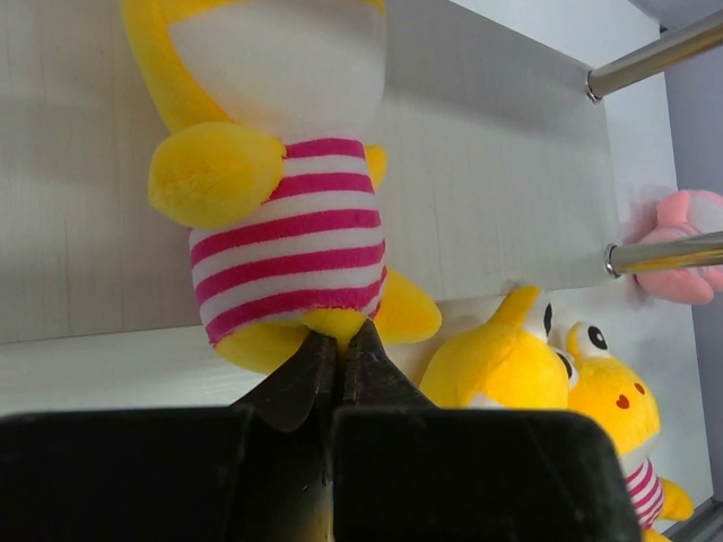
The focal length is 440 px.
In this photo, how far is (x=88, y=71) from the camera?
0.540 ft

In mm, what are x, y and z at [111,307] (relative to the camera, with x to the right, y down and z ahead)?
(-94, 11, 162)

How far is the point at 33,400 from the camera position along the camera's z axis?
0.20 meters

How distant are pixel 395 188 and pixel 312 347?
0.15 metres

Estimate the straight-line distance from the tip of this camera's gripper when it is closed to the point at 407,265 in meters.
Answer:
0.10

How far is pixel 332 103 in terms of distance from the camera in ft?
0.46

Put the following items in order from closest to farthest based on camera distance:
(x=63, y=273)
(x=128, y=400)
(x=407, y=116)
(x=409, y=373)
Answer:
(x=63, y=273), (x=128, y=400), (x=407, y=116), (x=409, y=373)

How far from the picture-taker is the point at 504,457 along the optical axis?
0.102 ft

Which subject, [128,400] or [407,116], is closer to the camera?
[128,400]

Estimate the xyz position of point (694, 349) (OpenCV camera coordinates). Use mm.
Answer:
(473, 103, 627)

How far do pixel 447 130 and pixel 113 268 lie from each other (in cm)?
20.3

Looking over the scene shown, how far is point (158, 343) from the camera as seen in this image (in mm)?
227

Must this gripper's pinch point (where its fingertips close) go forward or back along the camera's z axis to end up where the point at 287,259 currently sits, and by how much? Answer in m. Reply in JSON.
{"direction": "back", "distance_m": 0.023}

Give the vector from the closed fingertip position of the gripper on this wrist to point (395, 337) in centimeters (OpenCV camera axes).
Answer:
(1.8, 0.7, 2.6)

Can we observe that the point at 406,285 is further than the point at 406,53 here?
No

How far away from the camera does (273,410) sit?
0.240 ft

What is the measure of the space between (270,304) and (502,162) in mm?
232

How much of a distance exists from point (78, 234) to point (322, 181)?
0.311 feet

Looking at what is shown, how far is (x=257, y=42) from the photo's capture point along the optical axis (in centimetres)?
12.8

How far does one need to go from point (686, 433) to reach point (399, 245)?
57.7 cm

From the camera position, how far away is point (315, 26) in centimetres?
13.7

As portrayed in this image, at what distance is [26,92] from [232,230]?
98 mm

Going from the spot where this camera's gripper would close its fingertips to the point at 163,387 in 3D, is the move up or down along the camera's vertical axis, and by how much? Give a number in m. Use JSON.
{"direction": "down", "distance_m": 0.041}

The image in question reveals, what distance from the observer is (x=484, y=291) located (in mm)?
280

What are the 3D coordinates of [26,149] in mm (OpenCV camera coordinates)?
(-117, -44, 152)

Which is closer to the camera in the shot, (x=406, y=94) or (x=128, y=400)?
(x=128, y=400)

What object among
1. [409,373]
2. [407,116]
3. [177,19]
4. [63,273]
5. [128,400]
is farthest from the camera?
[409,373]
